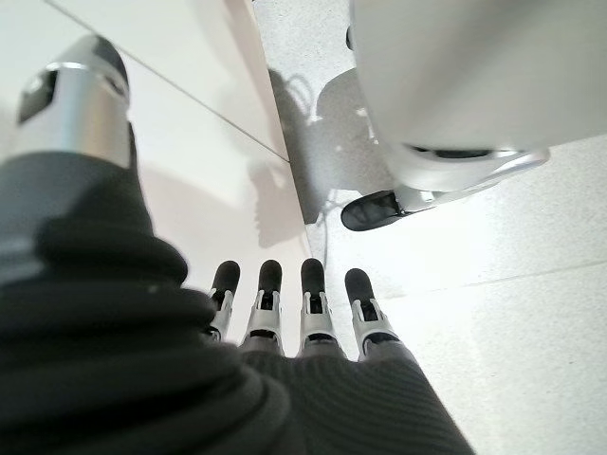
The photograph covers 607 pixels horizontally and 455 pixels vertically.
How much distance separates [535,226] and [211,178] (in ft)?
1.838

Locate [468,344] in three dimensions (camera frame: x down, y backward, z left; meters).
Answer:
(0.237, -0.539, -0.326)

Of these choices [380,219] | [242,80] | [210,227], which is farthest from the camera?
[380,219]

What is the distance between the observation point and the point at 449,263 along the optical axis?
552mm

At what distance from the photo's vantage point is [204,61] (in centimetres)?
30.6

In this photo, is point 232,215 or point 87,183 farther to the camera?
point 232,215

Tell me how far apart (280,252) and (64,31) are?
0.947ft

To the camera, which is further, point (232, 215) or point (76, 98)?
point (232, 215)

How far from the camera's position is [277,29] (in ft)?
2.128

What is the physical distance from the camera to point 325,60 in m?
0.622

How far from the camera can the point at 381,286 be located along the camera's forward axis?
57.5 cm

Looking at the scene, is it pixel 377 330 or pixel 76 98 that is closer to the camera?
pixel 76 98

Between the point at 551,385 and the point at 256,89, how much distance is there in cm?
68.1

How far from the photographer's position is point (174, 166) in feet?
0.706

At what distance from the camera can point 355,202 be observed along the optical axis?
0.581 meters

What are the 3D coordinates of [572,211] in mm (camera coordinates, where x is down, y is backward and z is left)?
(3, -512, -482)

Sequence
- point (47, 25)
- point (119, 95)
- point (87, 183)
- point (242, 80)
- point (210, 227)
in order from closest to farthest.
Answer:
1. point (87, 183)
2. point (119, 95)
3. point (47, 25)
4. point (210, 227)
5. point (242, 80)

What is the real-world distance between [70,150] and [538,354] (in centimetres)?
70.1

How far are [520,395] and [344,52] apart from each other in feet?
2.285

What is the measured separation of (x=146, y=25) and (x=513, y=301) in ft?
2.135

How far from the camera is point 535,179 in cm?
52.6

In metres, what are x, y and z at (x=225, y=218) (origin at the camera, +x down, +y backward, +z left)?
(0.007, -0.264, 0.051)

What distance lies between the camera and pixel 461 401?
535 millimetres
